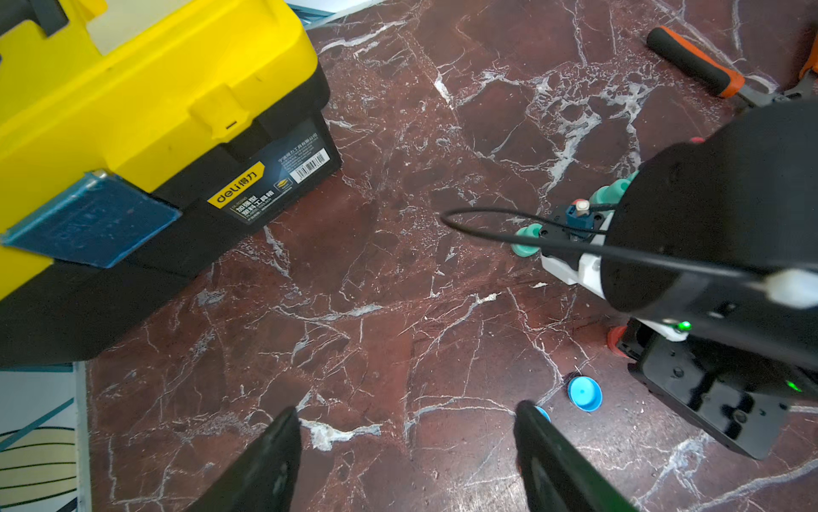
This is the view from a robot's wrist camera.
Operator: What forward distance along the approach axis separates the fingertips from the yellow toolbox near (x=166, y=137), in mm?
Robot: The yellow toolbox near (x=166, y=137) is 123 millimetres ahead.
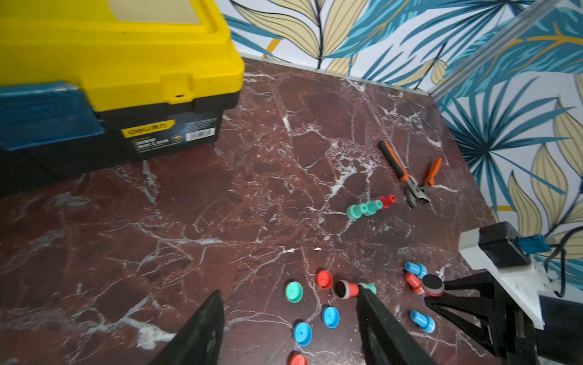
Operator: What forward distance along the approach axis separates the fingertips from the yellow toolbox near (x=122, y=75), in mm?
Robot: The yellow toolbox near (x=122, y=75) is 129 millimetres ahead.
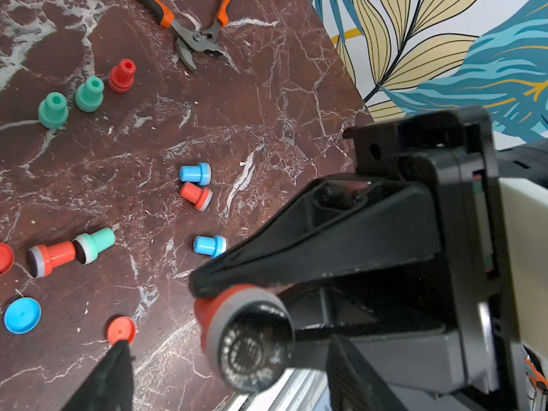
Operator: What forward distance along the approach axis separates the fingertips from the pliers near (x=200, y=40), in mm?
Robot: The pliers near (x=200, y=40) is 432 millimetres ahead.
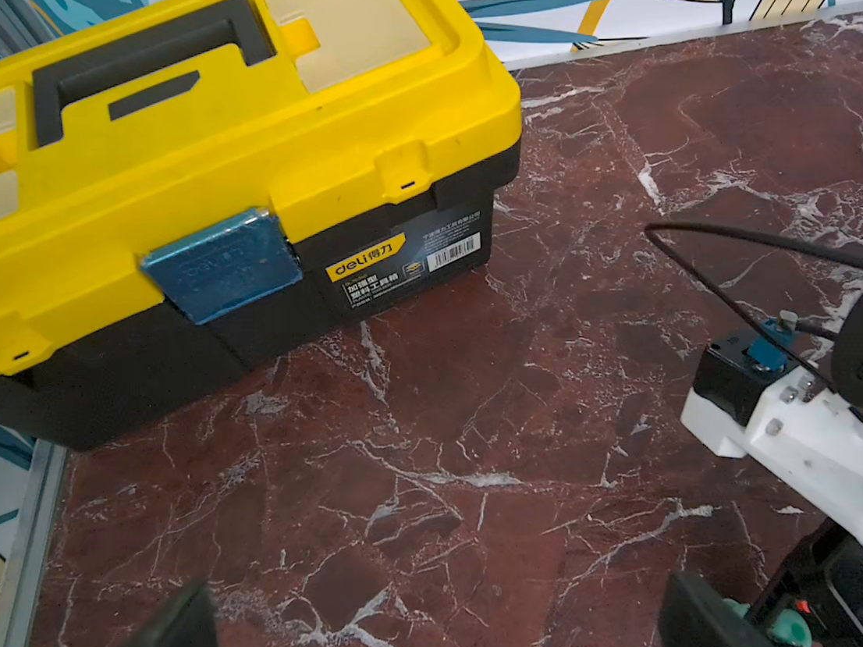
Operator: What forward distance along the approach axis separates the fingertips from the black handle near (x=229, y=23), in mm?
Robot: The black handle near (x=229, y=23) is 275 millimetres ahead.
